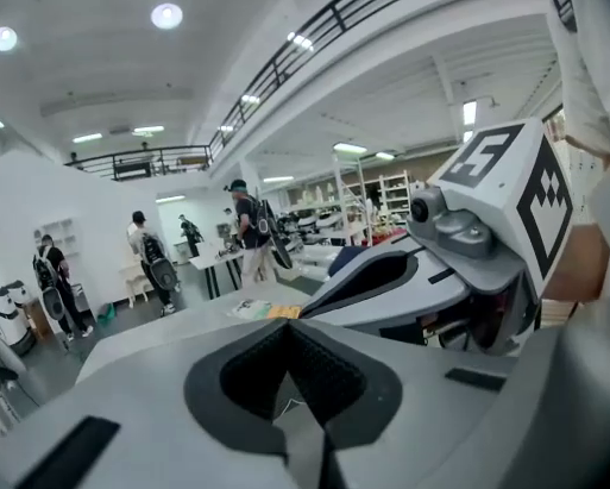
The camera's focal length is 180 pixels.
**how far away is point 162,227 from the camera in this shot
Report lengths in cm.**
The depth is 310.1 centimeters.

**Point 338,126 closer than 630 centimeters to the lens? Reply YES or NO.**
YES.

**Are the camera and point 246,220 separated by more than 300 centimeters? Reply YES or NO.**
NO.

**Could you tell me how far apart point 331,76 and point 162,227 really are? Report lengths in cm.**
Roughly 401.2 centimeters in a straight line.

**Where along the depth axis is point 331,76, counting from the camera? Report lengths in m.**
Somewhere near 1.544 meters.

